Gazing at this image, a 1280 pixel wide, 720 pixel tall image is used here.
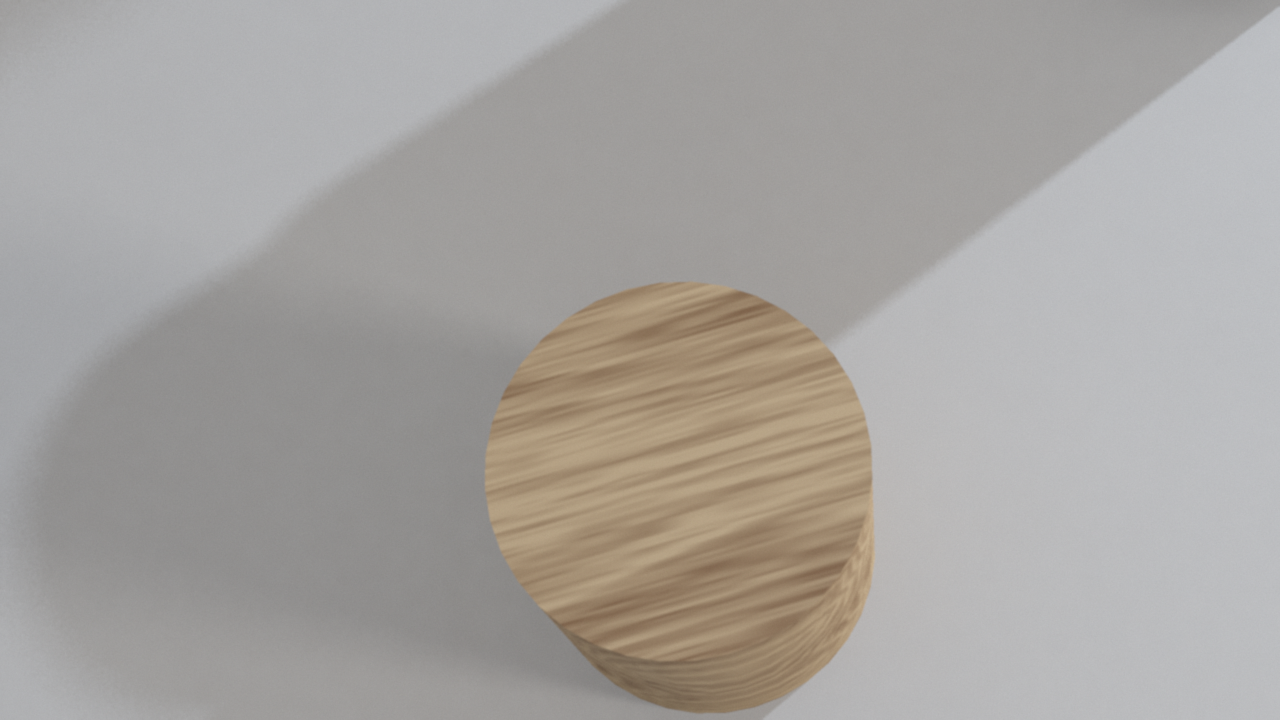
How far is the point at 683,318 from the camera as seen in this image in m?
0.295

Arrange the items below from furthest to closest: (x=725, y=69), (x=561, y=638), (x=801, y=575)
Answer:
(x=725, y=69)
(x=561, y=638)
(x=801, y=575)

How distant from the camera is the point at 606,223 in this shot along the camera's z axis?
1.177ft

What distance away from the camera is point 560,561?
28.8 cm

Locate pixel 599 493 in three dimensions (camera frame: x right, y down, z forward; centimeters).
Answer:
(-0.5, 1.7, 29.0)

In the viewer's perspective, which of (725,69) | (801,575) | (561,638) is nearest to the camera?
(801,575)

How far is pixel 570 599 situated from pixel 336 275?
9.6cm

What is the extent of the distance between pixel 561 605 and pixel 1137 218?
12.1cm

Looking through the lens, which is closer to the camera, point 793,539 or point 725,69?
point 793,539

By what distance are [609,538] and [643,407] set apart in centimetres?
1.8

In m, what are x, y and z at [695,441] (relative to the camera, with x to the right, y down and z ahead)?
(0.007, 0.011, 0.290)

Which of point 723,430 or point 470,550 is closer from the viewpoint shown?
point 723,430

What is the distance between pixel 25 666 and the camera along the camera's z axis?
349mm

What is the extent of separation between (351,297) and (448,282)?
1.6 centimetres

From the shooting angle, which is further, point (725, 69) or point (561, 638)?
point (725, 69)

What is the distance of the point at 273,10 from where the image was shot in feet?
1.232

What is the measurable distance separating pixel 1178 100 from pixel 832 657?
10.5cm

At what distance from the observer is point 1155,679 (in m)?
0.330

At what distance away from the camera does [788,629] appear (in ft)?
0.935

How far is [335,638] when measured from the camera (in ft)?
1.132

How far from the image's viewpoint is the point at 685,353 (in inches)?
11.57

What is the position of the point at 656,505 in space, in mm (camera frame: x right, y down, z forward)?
(2, 19, 289)

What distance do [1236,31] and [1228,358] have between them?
0.178 feet
